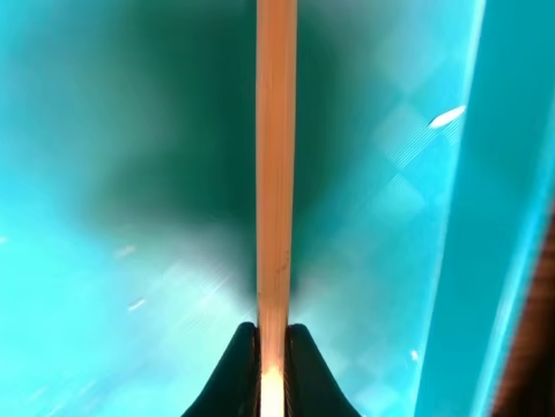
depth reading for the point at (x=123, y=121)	3.3 inches.
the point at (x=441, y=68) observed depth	3.3 inches.
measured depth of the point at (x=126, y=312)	4.1 inches.
